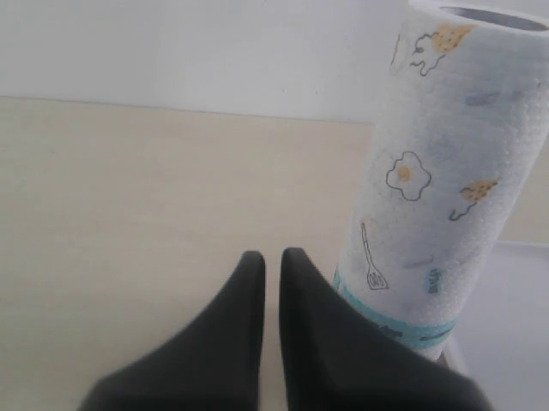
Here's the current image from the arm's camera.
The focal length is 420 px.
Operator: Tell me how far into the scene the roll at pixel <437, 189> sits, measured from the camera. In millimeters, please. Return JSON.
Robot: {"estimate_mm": 202}
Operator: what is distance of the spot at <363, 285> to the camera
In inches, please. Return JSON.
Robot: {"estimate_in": 9.7}
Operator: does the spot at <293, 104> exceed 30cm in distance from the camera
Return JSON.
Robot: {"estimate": true}
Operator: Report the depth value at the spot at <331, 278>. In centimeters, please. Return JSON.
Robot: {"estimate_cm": 37.6}
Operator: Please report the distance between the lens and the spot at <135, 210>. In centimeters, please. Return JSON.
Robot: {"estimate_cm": 43.2}
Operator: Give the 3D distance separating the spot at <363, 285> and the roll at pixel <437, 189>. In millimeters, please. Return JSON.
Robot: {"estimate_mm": 77}
